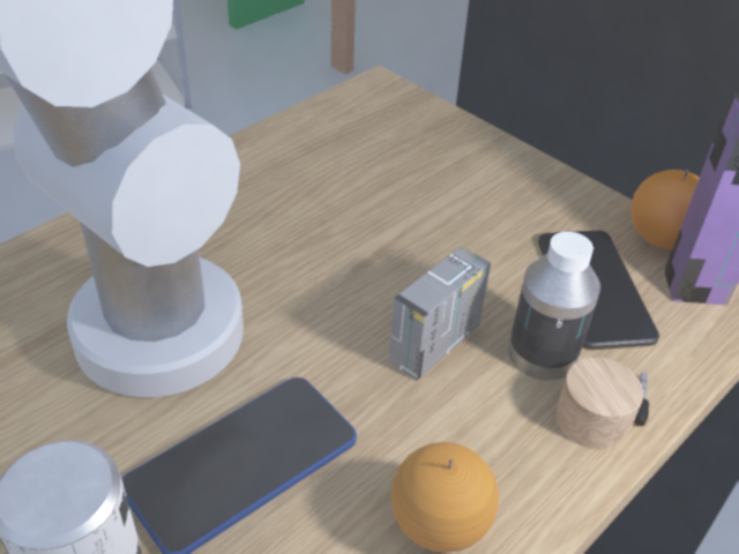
Operator: Measure the cylinder at <598, 403> to the bottle at <554, 309>, straight line.
[A] 14cm [B] 55cm [C] 7cm [D] 28cm
Robot: C
Operator: For this image, determine the depth of the plug at <644, 407>.
[A] 232cm [B] 122cm [C] 439cm [D] 64cm
Robot: D
Operator: which is deeper the spot at pixel <631, 89> or the phone at <236, 465>
[A] the phone at <236, 465> [B] the spot at pixel <631, 89>
Robot: B
